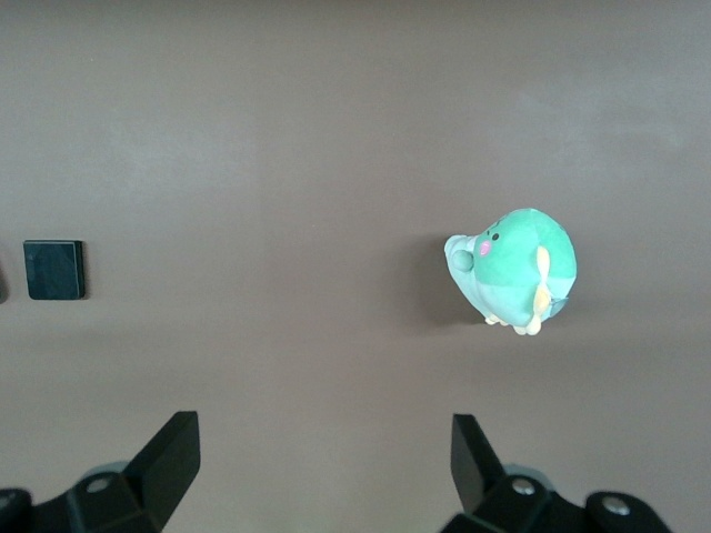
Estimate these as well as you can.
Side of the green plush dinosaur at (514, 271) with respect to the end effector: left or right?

Right.

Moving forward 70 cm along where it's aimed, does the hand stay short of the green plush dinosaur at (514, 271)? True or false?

False.

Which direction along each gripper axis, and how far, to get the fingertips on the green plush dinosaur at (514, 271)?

Right 17.2 cm / up 2.5 cm / forward 27.3 cm.

